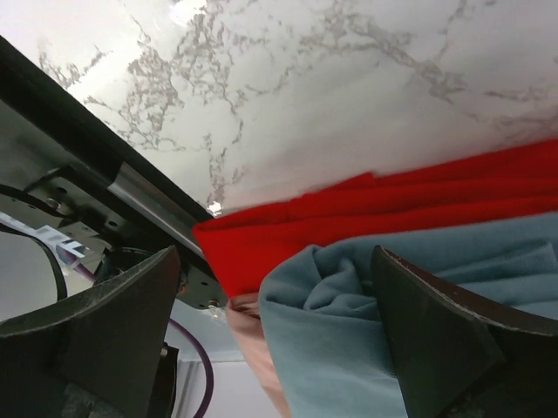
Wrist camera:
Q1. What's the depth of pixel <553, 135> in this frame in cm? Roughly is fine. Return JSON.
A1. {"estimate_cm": 15}

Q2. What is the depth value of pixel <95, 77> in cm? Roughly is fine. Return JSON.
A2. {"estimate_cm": 16}

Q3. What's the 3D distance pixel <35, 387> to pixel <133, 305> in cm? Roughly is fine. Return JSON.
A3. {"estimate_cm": 4}

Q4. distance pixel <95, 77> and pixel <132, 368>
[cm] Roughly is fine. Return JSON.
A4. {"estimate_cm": 13}

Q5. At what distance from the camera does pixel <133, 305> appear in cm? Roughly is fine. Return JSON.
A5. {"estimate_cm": 10}

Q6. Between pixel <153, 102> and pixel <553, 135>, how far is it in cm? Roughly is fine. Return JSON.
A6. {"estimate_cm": 19}

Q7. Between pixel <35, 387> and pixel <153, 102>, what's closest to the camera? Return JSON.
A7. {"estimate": "pixel <35, 387>"}

